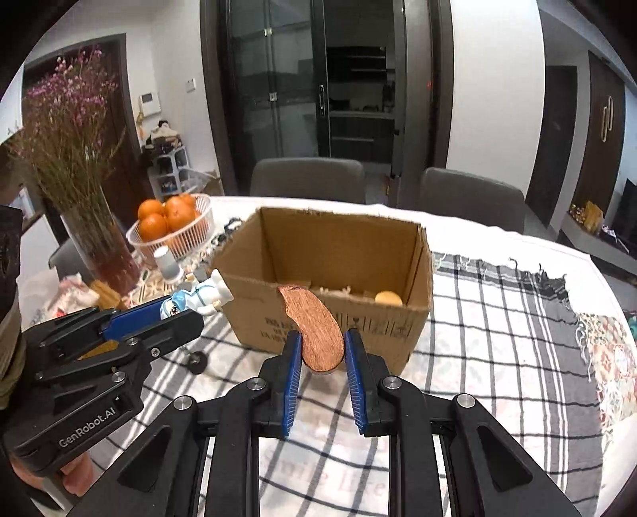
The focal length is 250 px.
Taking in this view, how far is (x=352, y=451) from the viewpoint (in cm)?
22.7

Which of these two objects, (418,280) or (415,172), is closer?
(418,280)

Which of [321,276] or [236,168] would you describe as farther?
[236,168]

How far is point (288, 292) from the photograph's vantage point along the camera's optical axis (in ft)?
0.44

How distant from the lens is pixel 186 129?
1442 millimetres

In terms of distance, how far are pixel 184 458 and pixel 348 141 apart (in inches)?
138.63

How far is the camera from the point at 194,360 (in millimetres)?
322

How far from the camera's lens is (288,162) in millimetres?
701

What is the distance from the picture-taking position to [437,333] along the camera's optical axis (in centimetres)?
34.1

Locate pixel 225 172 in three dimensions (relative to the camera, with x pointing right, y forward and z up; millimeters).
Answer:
(-746, 1672, 786)

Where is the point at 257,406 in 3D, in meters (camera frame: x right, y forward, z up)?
(-0.021, 0.070, -0.043)

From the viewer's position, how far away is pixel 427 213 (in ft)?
2.03

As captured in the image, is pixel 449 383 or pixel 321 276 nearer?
pixel 449 383

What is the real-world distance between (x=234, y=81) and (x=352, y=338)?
1.88m

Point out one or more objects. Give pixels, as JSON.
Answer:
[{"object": "yellow ball", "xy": [388, 298]}]

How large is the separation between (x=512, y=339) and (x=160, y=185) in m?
2.24

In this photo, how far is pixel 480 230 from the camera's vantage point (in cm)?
56.1

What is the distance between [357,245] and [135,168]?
196.6 cm
